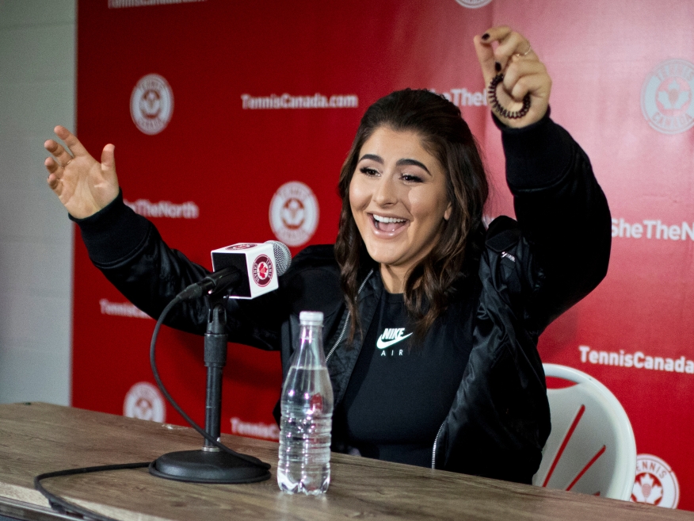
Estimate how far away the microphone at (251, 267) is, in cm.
122.7
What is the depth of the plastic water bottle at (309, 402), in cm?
119.5
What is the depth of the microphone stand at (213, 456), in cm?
117.5
